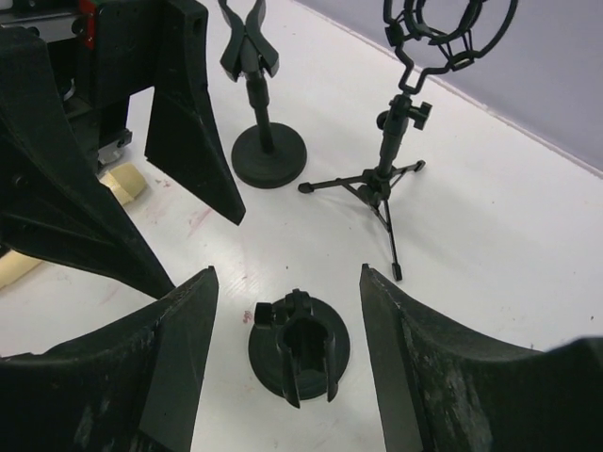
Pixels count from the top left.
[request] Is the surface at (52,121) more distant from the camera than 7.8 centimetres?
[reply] Yes.
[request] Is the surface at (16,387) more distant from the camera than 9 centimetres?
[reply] No.
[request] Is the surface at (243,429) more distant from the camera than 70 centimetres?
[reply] No.
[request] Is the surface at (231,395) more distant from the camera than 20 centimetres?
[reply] Yes.
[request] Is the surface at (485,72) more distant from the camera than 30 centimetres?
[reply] Yes.
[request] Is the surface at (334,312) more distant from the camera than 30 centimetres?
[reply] Yes.
